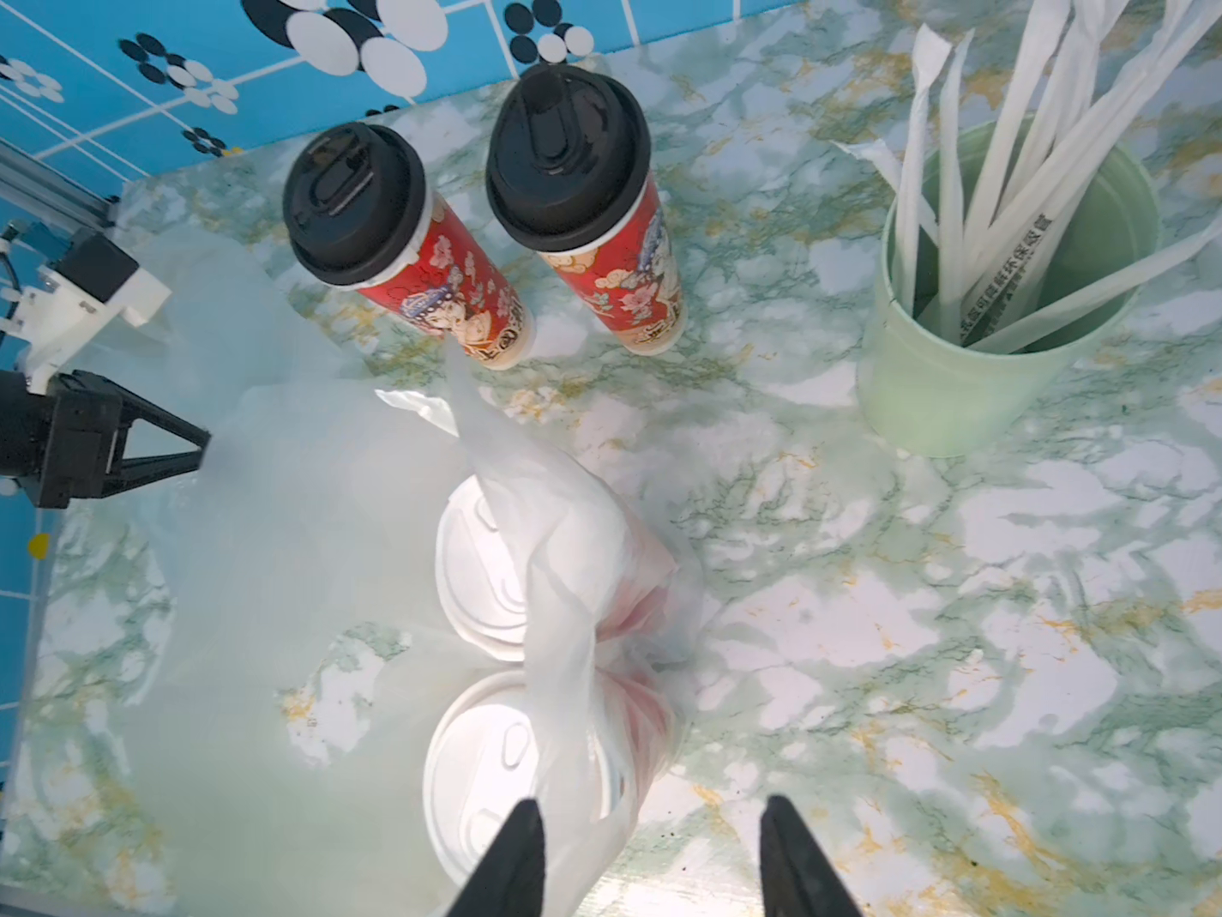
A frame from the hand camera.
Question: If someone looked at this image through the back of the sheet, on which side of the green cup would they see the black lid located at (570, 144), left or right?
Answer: right

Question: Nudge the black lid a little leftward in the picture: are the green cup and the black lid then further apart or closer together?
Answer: further apart

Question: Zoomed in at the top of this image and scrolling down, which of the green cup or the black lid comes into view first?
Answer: the black lid

